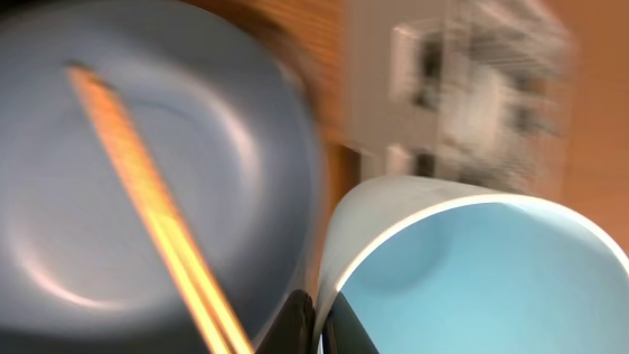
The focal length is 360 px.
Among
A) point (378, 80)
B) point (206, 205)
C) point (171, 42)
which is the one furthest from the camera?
point (378, 80)

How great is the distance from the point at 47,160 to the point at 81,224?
0.036m

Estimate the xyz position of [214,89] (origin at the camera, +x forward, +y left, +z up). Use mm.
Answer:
(214, 59, 52)

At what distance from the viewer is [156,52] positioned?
0.595 feet

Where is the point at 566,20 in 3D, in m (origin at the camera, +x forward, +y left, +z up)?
(0.639, -0.443, 0.274)

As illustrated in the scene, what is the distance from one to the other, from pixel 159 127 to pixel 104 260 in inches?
3.10

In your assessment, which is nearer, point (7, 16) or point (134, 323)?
point (7, 16)

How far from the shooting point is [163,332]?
0.711 feet

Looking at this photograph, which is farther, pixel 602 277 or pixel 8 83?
pixel 8 83

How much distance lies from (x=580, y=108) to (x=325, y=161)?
593 millimetres

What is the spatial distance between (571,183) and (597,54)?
236mm

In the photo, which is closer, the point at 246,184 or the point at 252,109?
the point at 252,109

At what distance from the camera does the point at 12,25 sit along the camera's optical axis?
0.144 m

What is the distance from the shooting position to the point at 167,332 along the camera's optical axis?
0.218 metres

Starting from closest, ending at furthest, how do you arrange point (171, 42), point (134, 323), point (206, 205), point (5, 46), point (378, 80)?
point (5, 46)
point (171, 42)
point (134, 323)
point (206, 205)
point (378, 80)

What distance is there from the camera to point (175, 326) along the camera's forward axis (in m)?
0.222

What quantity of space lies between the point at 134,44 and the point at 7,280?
122 mm

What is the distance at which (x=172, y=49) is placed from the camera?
0.183 m

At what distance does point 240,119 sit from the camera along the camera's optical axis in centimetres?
23.1

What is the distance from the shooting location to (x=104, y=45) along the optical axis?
0.535 ft

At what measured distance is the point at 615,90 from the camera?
64.1 cm

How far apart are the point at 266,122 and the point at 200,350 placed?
144 millimetres

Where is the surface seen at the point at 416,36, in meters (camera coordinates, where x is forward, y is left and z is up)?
(0.289, -0.081, 0.111)
